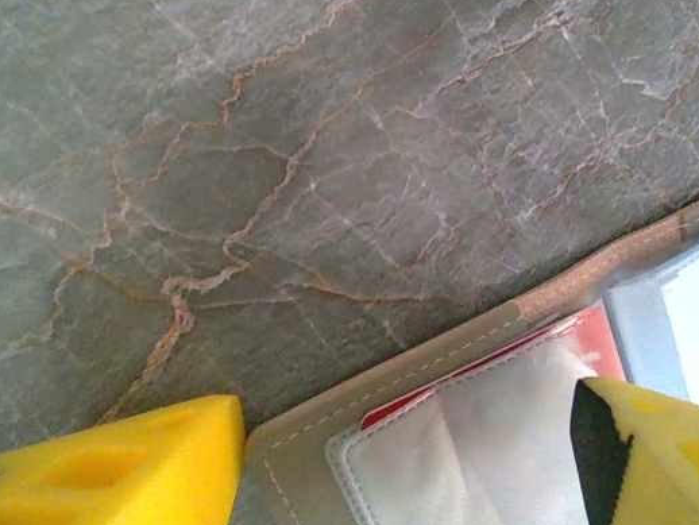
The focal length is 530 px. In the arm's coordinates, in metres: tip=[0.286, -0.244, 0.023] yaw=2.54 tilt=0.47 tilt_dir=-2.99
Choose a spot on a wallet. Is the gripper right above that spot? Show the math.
Wallet: pixel (315, 460)
Spot straight below the gripper: (387, 379)
Offset right in the picture ≈ -0.015 m
Offset up in the picture ≈ -0.014 m
Picture right, in the arm's axes = (cos(yaw), sin(yaw)) = (cos(2.54), sin(2.54)) = (-0.824, 0.566)
Picture up, in the arm's axes = (-sin(yaw), cos(yaw)) = (-0.566, -0.824)
Move = offset right * picture right + offset up * picture up = -0.015 * (-0.824, 0.566) + (-0.014) * (-0.566, -0.824) = (0.020, 0.003) m
Goal = tip + move = (0.286, -0.244) + (0.020, 0.003) = (0.306, -0.241) m
Length of the move = sqrt(0.020^2 + 0.003^2) = 0.02022 m
Lined up (within 0.02 m)? 0.02022 >= 0.02, so no
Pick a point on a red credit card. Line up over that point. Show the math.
Red credit card: pixel (587, 328)
Spot straight below the gripper: (387, 379)
Offset right in the picture ≈ 0.042 m
Offset up in the picture ≈ 0.007 m
Picture right, in the arm's axes = (cos(yaw), sin(yaw)) = (cos(2.54), sin(2.54)) = (-0.824, 0.566)
Picture up, in the arm's axes = (-sin(yaw), cos(yaw)) = (-0.566, -0.824)
Move = offset right * picture right + offset up * picture up = 0.042 * (-0.824, 0.566) + 0.007 * (-0.566, -0.824) = (-0.039, 0.018) m
Goal = tip + move = (0.286, -0.244) + (-0.039, 0.018) = (0.247, -0.226) m
Length of the move = sqrt((-0.039)^2 + 0.018^2) = 0.043 m
Lined up to begin with (within 0.02 m)? 0.043 >= 0.02, so no
